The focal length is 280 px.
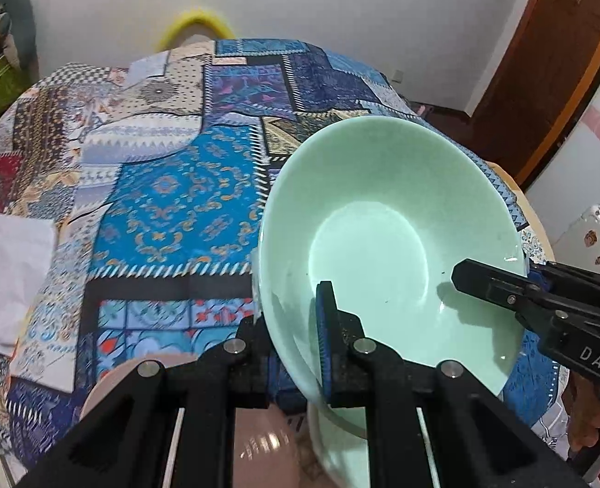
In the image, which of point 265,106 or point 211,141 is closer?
point 211,141

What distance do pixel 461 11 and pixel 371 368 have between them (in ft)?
7.061

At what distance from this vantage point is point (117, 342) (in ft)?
0.695

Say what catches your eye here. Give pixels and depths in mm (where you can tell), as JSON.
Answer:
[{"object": "green bowl", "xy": [375, 217], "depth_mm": 153}, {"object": "pink dish", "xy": [265, 452]}, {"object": "patchwork cloth", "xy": [181, 208], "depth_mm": 316}]

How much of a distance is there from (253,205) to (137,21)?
4.392 ft

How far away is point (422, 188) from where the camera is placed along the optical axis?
0.149 metres

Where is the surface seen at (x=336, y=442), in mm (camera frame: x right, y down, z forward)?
(27, 149, 173)

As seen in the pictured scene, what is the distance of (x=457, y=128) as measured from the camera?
1.890m

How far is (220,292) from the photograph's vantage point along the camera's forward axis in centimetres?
26.9

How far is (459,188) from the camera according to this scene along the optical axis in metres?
0.141

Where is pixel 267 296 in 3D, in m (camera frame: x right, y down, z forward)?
(-0.010, 0.016, 0.087)

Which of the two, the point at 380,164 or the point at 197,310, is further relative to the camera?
the point at 197,310

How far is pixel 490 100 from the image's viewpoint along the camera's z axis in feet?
5.449

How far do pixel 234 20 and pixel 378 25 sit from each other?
824mm

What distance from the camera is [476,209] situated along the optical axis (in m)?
0.140

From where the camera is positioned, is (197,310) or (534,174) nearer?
(197,310)

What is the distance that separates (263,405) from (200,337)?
18.9cm

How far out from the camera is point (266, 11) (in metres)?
1.046
